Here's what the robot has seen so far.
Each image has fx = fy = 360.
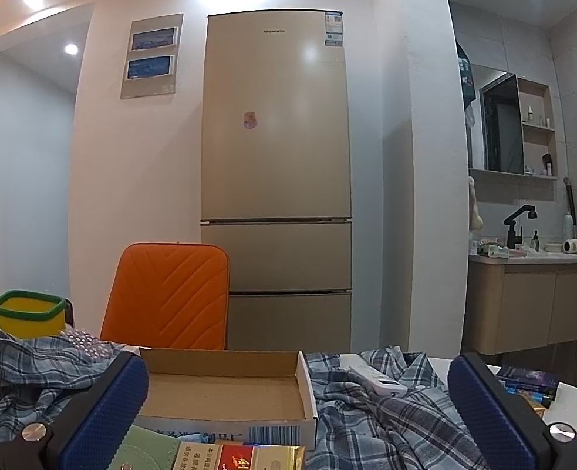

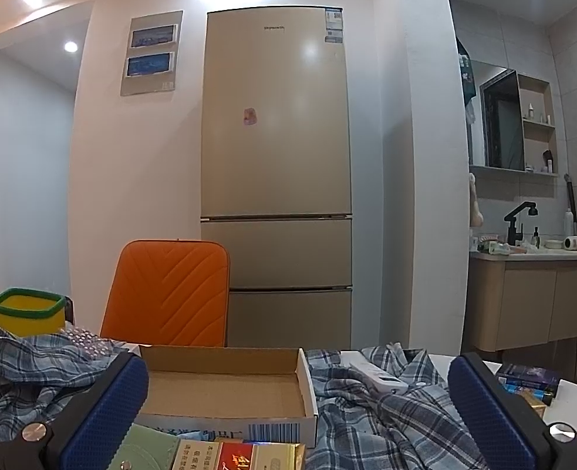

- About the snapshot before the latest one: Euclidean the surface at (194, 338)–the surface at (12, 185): 290 cm.
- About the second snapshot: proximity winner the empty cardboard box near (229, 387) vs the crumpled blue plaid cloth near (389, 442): The crumpled blue plaid cloth.
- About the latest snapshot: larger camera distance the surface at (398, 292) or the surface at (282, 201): The surface at (398, 292).
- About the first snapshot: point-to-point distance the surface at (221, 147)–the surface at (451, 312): 106 cm.
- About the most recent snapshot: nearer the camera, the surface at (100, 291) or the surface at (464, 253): The surface at (464, 253).
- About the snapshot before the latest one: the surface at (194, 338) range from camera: 75 cm.
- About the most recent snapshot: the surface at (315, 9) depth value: 118 cm.
